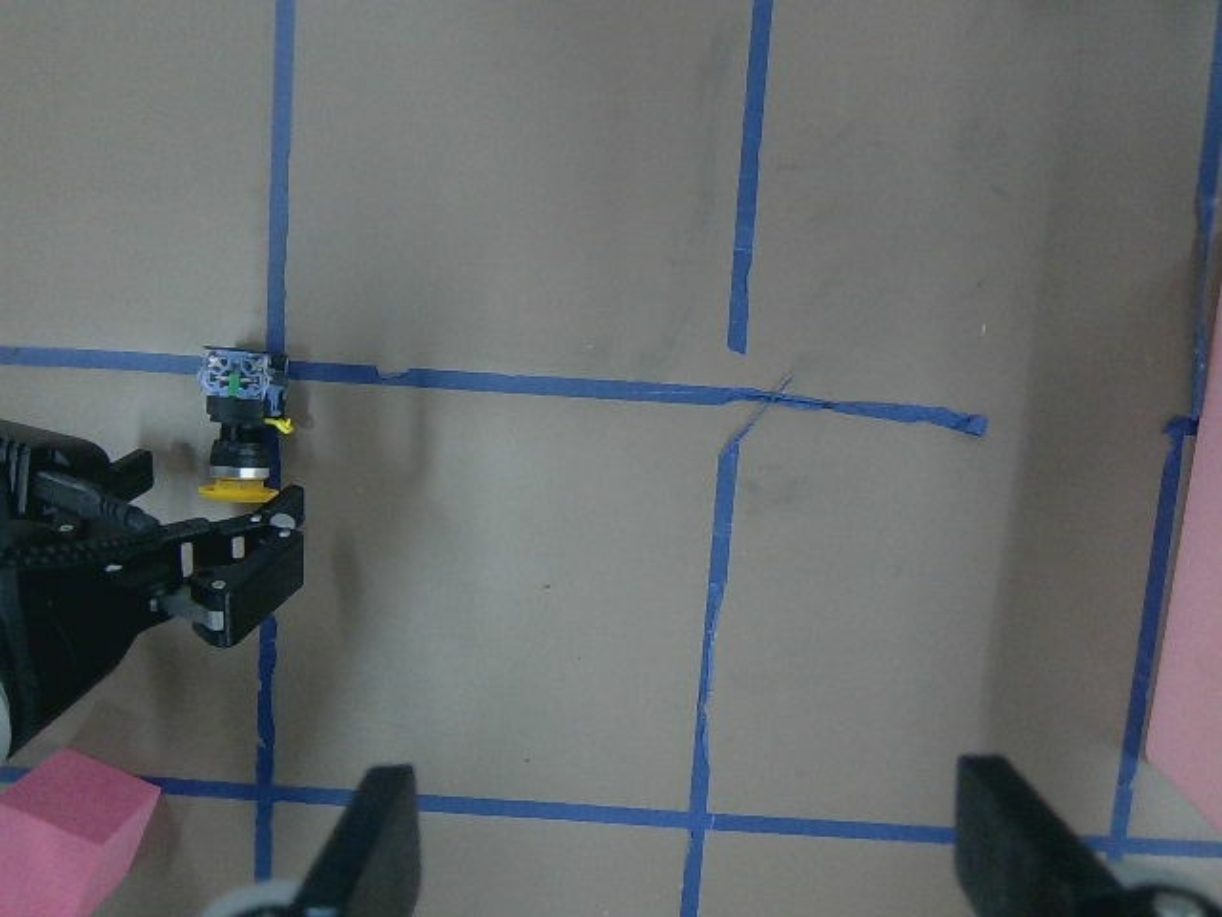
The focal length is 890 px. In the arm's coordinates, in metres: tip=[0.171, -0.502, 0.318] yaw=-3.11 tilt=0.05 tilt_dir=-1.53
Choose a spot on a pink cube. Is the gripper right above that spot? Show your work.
Pink cube: at (73, 816)
Going straight down, the gripper lands at: (643, 538)
Offset right in the image: about -0.292 m
Offset up in the image: about -0.132 m
Image right, in the arm's axes = (cos(yaw), sin(yaw)) = (cos(-3.11), sin(-3.11)) = (-1.000, -0.032)
Image up, in the arm's axes = (-sin(yaw), cos(yaw)) = (0.032, -1.000)
Move = offset right * image right + offset up * image up = -0.292 * (-1.000, -0.032) + (-0.132) * (0.032, -1.000) = (0.288, 0.141) m
Target = tip + move = (0.171, -0.502) + (0.288, 0.141) = (0.459, -0.361) m
Distance to move = sqrt(0.288^2 + 0.141^2) = 0.321 m
Lined up (within 0.02 m)? 0.321 >= 0.02, so no
